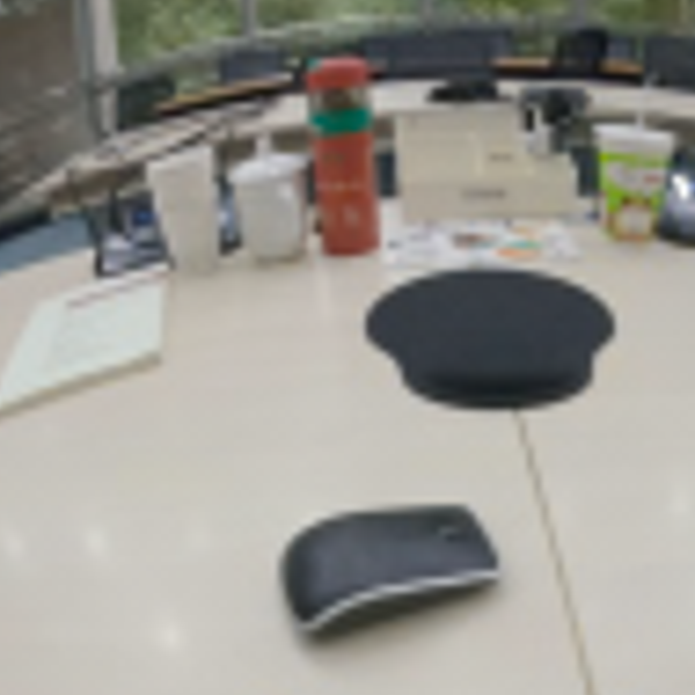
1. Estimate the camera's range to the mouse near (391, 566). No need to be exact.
11 inches
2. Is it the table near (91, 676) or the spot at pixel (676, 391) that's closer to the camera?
the table near (91, 676)
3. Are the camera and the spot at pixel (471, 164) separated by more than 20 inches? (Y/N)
Y
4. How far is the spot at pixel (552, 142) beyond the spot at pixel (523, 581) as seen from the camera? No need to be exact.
19 inches
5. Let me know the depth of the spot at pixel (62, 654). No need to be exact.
11 inches
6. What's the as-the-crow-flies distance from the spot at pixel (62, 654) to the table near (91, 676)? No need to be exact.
1 inch
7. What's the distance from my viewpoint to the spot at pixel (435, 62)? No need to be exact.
115 inches
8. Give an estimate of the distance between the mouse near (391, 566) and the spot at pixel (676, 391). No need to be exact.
11 inches
